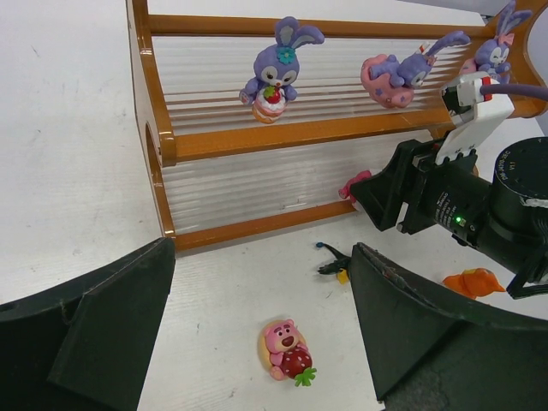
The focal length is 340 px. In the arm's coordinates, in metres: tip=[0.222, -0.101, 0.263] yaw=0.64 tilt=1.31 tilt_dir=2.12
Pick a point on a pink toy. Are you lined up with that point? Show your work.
Pink toy: pixel (286, 359)
Where the gripper would land if lowered vertically: (196, 310)
Offset right in the picture ~ 0.089 m
Offset up in the picture ~ -0.048 m
Picture right, in the arm's axes = (cos(yaw), sin(yaw)) = (cos(0.64), sin(0.64)) = (0.802, 0.597)
Picture up, in the arm's axes = (-sin(yaw), cos(yaw)) = (-0.597, 0.802)
Move = offset right * picture right + offset up * picture up = 0.089 * (0.802, 0.597) + (-0.048) * (-0.597, 0.802) = (0.100, 0.015) m
Goal = tip + move = (0.222, -0.101) + (0.100, 0.015) = (0.322, -0.086) m
Distance to move = sqrt(0.100**2 + 0.015**2) = 0.101 m
Lined up (within 0.02 m)? 0.101 >= 0.02, so no
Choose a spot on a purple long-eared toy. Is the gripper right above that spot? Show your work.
Purple long-eared toy: pixel (276, 68)
Where the gripper would land if lowered vertically: (196, 310)
Offset right in the picture ~ 0.020 m
Offset up in the picture ~ 0.156 m
Picture right, in the arm's axes = (cos(yaw), sin(yaw)) = (cos(0.64), sin(0.64)) = (0.802, 0.597)
Picture up, in the arm's axes = (-sin(yaw), cos(yaw)) = (-0.597, 0.802)
Move = offset right * picture right + offset up * picture up = 0.020 * (0.802, 0.597) + 0.156 * (-0.597, 0.802) = (-0.077, 0.137) m
Goal = tip + move = (0.222, -0.101) + (-0.077, 0.137) = (0.145, 0.036) m
Distance to move = sqrt((-0.077)**2 + 0.137**2) = 0.157 m
Lined up (within 0.02 m)? 0.157 >= 0.02, so no
